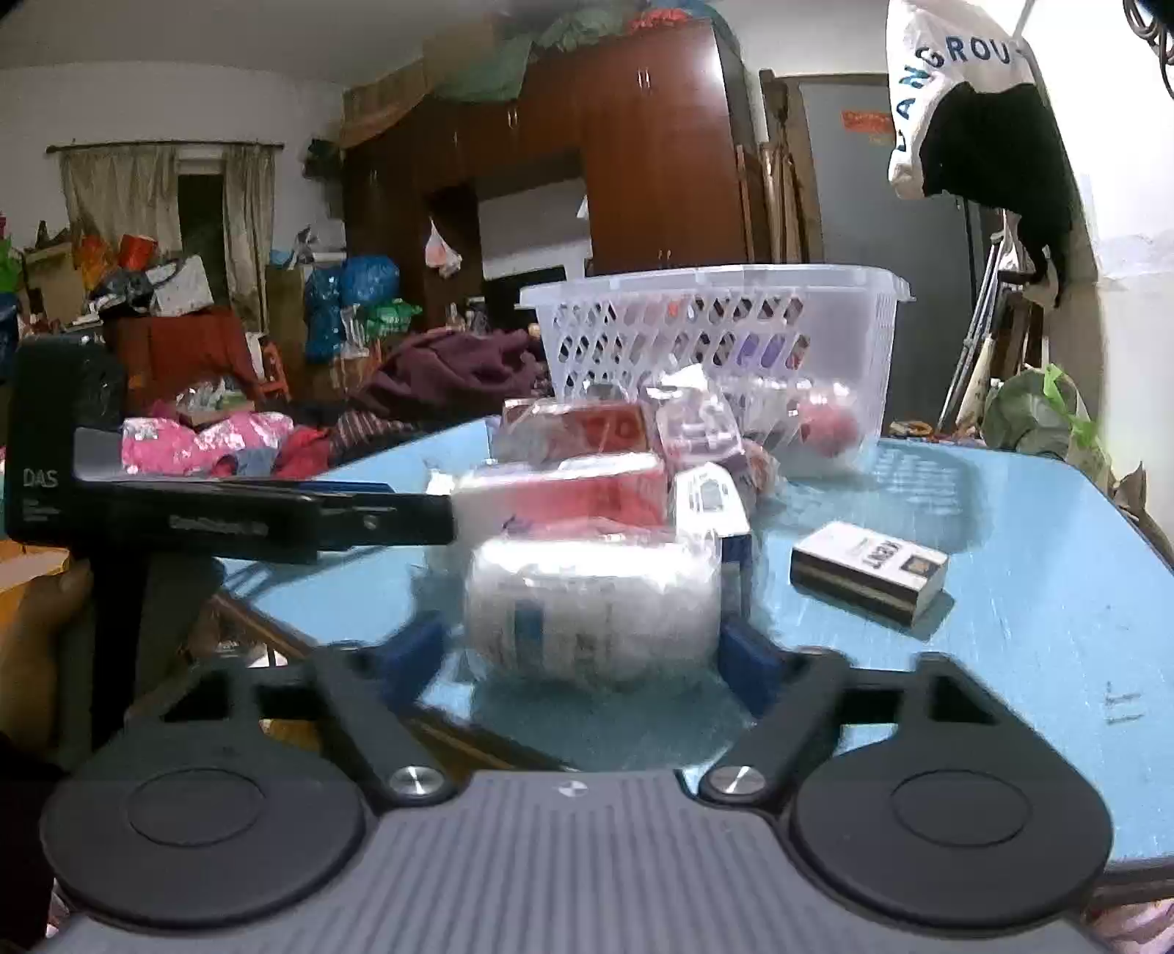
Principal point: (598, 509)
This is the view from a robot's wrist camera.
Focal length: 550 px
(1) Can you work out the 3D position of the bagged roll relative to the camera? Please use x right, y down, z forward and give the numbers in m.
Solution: (0.007, 0.027, 0.123)
